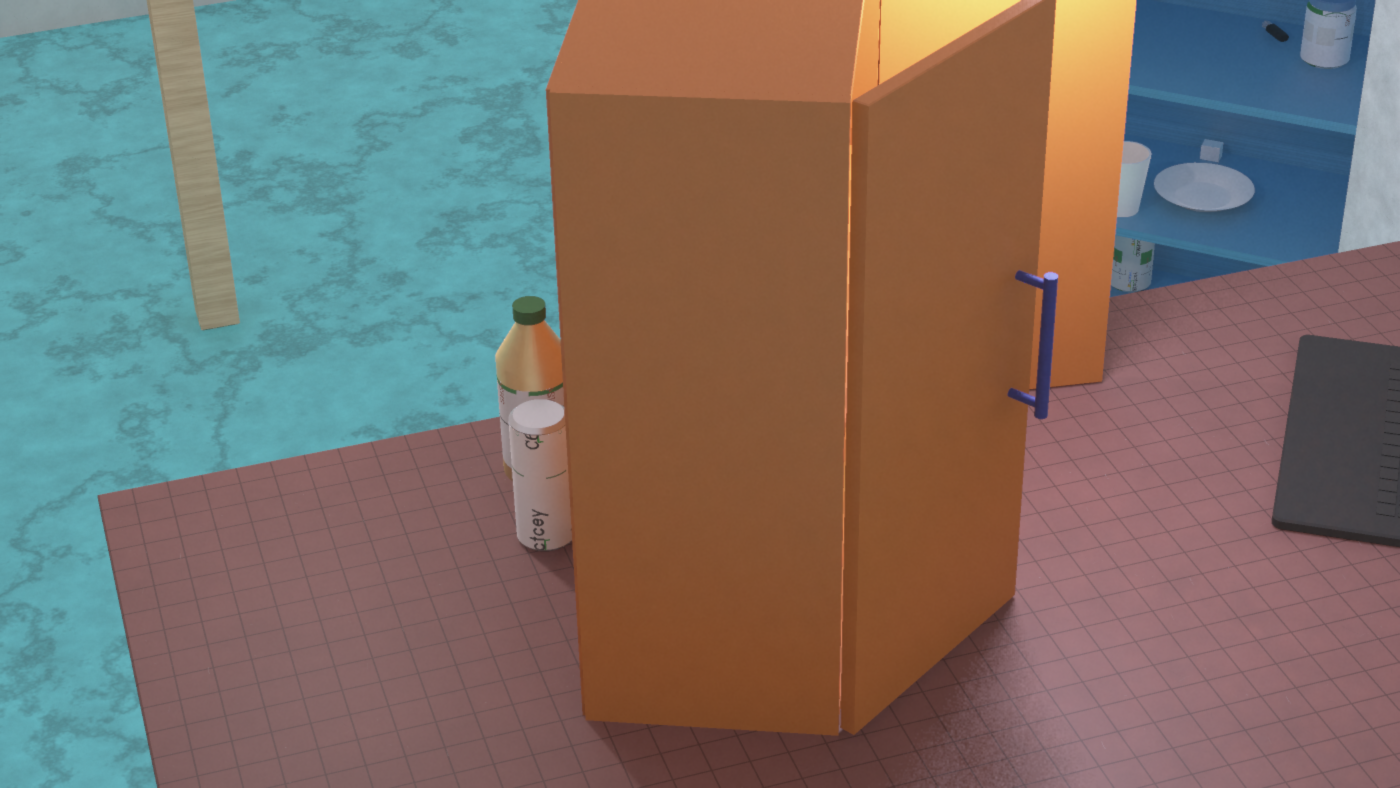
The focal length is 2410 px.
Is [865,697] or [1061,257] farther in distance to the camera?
[1061,257]

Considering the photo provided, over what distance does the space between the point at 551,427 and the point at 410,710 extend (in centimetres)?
27.6

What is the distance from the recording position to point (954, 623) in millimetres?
2018

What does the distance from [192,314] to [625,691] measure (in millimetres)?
2226

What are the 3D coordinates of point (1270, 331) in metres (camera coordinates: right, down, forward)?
(0.578, -0.063, 2.445)

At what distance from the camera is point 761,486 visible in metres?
1.82

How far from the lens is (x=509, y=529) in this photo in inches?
86.18

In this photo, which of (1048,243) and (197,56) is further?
(197,56)

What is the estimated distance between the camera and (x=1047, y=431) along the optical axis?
7.558 feet

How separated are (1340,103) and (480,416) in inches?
53.80

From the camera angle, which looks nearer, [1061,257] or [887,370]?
[887,370]

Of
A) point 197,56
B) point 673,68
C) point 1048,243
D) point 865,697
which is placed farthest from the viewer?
point 197,56

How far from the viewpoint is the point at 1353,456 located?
224.0 centimetres

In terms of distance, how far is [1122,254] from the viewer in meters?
3.94

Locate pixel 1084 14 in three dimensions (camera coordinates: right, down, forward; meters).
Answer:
(0.342, -0.337, 2.144)

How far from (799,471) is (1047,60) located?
0.36 m

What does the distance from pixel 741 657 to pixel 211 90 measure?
3.05 m

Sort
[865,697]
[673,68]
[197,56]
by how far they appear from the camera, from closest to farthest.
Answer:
[673,68], [865,697], [197,56]

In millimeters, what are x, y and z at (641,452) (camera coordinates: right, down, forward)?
(-44, 44, 1815)

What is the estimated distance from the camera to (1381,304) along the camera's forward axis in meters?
2.48

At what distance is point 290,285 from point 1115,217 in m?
2.10

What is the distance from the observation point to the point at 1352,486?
2201 millimetres

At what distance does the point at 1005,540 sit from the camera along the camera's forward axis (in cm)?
203.9
